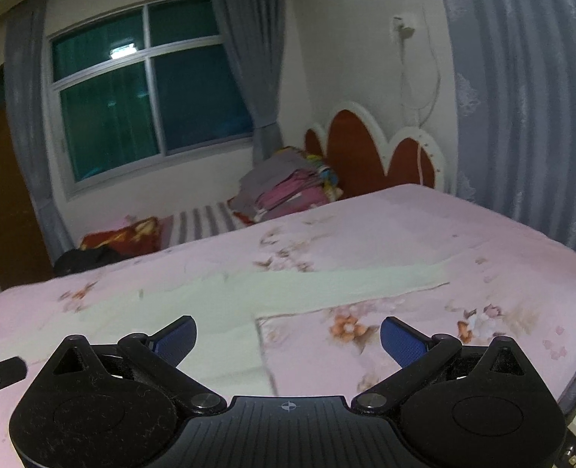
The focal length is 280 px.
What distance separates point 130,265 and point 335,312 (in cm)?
61.8

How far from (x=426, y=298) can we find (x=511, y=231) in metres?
0.404

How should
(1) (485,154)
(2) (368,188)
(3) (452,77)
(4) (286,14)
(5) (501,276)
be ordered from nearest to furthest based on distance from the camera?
(5) (501,276) < (1) (485,154) < (3) (452,77) < (2) (368,188) < (4) (286,14)

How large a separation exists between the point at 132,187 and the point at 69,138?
71.6cm

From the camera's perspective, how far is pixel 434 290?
472 millimetres

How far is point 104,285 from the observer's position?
0.649 metres

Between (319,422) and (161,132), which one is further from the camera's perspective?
(161,132)

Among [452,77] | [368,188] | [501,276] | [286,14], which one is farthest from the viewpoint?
[286,14]

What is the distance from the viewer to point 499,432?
34 millimetres

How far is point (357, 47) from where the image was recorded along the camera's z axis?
1.353 m

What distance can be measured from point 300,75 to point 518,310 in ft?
7.423

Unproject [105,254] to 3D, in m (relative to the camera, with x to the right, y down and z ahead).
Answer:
(-0.960, 0.095, 1.263)

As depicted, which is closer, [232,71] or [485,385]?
[485,385]

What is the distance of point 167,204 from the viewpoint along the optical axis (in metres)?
2.075

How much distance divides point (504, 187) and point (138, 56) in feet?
7.975

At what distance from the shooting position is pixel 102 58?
155.2cm

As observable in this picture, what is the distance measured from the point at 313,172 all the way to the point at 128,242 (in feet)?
3.808

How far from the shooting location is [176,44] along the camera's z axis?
1744 millimetres

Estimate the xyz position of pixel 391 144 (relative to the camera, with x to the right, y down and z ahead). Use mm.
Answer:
(503, -442, 1273)

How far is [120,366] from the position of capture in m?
0.072

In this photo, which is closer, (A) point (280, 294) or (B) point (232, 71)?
(A) point (280, 294)

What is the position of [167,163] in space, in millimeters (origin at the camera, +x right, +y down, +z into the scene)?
(-928, -557, 1999)

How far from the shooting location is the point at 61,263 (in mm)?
1135
